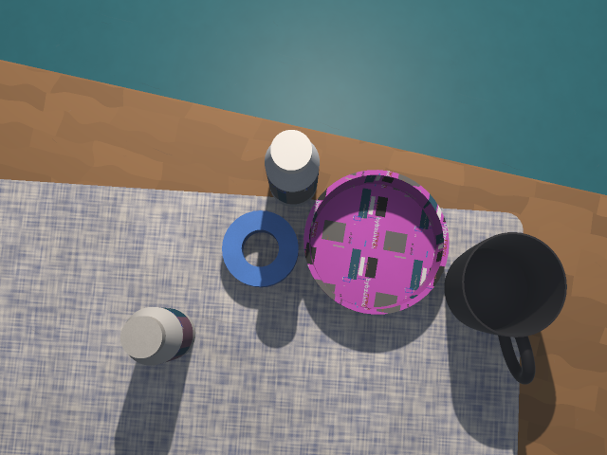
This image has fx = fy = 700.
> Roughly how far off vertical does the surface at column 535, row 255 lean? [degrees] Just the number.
2
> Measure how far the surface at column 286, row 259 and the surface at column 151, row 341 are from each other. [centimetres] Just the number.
14.8
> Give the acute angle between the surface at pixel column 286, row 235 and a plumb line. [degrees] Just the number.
90
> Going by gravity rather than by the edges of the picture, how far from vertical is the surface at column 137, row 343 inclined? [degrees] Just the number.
90
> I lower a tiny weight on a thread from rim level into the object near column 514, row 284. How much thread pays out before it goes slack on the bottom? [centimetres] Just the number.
8.0
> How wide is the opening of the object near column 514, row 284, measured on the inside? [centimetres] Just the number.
7.7
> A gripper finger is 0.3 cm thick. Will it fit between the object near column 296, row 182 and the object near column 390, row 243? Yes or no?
yes
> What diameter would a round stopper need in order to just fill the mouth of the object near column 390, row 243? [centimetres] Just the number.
11.4
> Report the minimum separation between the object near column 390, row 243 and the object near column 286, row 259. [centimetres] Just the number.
0.5
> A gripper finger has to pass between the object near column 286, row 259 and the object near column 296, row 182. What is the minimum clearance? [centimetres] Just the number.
1.2
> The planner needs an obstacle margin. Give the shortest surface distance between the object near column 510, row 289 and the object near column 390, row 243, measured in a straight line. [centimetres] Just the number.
0.7
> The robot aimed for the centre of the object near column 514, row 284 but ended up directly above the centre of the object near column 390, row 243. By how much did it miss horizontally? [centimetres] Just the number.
10.7
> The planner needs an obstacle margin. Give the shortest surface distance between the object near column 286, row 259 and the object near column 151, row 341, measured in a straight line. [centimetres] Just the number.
5.2
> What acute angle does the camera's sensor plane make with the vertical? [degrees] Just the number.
82
